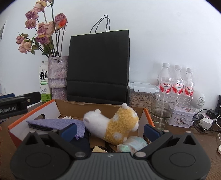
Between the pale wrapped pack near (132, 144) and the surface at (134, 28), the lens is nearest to the pale wrapped pack near (132, 144).
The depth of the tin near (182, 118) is 31.0 cm.
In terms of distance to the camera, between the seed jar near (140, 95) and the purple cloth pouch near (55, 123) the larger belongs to the seed jar.
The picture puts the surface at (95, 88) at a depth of 39.1 cm.
